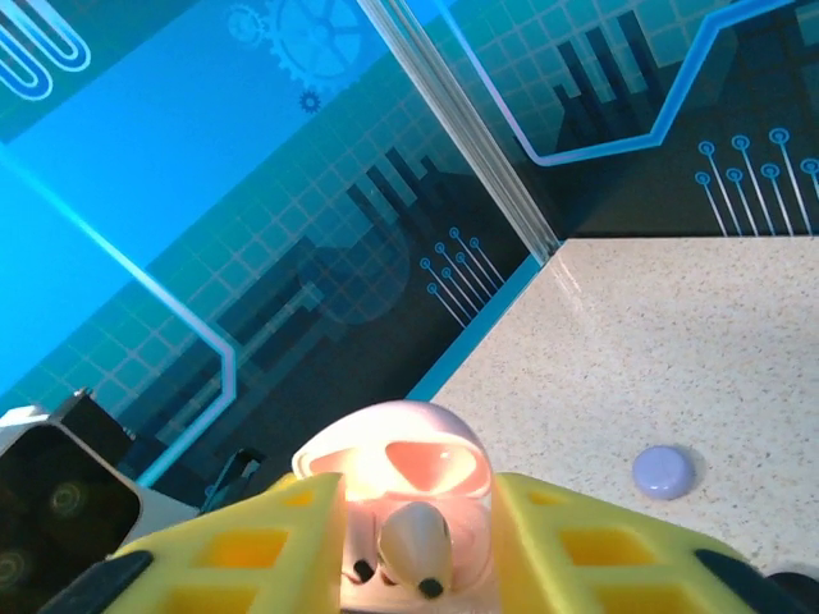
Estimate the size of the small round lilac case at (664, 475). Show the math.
Actual size ≈ 4.6 cm
Opposite edges: (664, 445), (664, 499)
Apparent size = 499 − 445 = 54 px
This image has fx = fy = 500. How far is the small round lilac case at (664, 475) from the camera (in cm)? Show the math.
Distance = focal length × actual size / apparent size = 500 × 4.6 / 54 = 42.6 cm
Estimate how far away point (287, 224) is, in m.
0.710
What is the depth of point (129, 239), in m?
0.624
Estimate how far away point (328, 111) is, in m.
0.717
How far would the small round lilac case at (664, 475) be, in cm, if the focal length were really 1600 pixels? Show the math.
Distance = focal length × actual size / apparent size = 1600 × 4.6 / 54 = 136.3 cm
